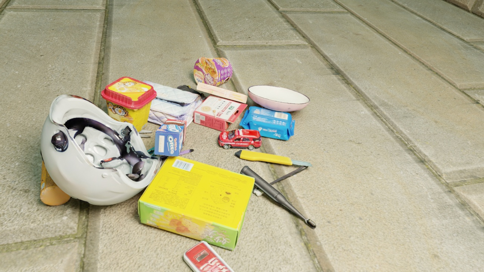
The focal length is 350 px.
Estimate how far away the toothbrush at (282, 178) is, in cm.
86.3
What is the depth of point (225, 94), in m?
1.075
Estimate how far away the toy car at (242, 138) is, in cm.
95.3
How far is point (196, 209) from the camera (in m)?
0.711
